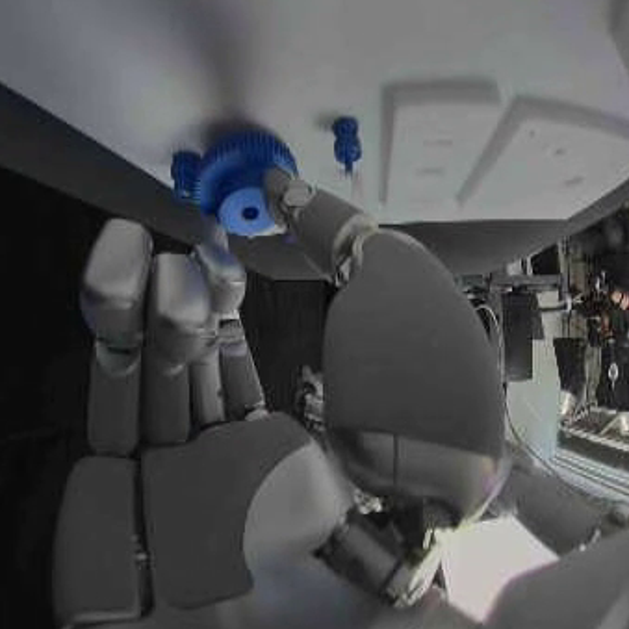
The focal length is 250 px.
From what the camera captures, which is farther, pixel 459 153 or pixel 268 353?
pixel 268 353

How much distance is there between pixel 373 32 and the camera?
6.3 cm

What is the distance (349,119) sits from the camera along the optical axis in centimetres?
10.7

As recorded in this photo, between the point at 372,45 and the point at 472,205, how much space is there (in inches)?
6.75

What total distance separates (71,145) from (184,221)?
15.9cm

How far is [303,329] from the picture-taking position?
2.437 metres

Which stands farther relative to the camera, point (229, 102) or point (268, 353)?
point (268, 353)

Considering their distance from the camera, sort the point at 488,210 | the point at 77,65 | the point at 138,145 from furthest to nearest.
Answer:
the point at 488,210, the point at 138,145, the point at 77,65

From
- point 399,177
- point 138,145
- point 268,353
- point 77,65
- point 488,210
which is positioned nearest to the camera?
point 77,65

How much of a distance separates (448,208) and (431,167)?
0.084 m

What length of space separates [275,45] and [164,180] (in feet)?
0.434

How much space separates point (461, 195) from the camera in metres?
0.175

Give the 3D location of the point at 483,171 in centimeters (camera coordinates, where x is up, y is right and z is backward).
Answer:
(7.0, 11.6, -13.8)

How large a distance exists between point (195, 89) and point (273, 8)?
4.9cm

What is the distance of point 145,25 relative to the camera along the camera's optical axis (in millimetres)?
47

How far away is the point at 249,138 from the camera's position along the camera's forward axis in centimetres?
10.9

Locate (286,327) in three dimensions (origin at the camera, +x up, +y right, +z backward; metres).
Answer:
(-0.080, -0.215, -1.942)

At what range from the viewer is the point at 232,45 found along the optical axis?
6.5 cm

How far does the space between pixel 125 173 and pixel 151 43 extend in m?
0.130

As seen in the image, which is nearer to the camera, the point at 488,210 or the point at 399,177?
the point at 399,177

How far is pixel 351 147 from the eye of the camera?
10.9cm

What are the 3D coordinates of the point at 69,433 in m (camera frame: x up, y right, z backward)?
(-0.213, -0.463, -0.320)

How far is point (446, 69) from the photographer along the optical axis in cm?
7.5
